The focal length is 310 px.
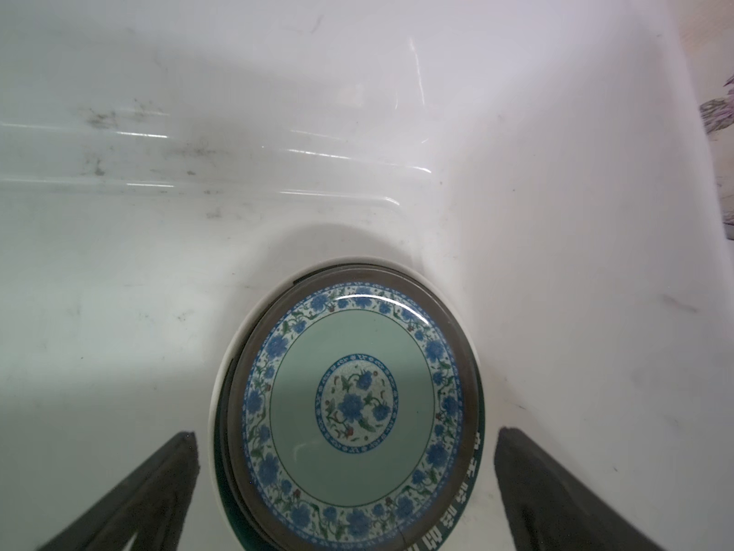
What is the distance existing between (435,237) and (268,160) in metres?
0.136

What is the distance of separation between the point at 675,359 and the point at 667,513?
6.5 centimetres

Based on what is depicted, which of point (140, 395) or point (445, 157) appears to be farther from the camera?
point (445, 157)

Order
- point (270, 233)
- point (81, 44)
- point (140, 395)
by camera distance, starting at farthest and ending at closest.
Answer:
point (270, 233), point (140, 395), point (81, 44)

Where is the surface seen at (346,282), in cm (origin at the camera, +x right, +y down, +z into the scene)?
(-1.3, 0.4, 18.9)

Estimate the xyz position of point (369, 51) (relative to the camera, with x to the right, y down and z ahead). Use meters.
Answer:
(0.001, -0.104, 0.152)

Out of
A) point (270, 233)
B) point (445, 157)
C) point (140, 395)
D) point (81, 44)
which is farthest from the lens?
point (445, 157)

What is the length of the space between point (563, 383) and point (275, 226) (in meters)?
0.195

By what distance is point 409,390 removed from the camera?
0.663ft

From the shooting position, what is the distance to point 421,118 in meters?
0.201

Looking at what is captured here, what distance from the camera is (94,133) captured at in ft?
0.536

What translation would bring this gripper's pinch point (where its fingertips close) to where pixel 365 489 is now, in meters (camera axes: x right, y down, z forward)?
(0.004, 0.069, 0.088)

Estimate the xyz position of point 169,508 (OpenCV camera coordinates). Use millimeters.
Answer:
(-53, 58, 80)

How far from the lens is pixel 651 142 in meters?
0.146

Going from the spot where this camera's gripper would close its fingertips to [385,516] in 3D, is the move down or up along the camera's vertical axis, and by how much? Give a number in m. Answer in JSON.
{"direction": "down", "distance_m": 0.082}

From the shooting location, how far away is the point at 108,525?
5.9cm

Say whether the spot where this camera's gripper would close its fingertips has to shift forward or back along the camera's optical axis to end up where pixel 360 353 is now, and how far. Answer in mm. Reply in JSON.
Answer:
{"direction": "forward", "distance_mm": 99}

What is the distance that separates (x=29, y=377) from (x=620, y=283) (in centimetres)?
29.4

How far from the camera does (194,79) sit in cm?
15.1

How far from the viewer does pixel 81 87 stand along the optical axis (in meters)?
0.144

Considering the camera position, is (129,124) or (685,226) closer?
(685,226)

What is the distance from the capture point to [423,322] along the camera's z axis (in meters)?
0.207

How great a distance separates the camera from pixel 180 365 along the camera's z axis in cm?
16.9

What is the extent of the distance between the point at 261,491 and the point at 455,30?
0.767 ft

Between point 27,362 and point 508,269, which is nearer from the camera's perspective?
point 27,362

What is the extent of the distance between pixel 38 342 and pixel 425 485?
0.225 metres

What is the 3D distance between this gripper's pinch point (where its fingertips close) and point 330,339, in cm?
9.4
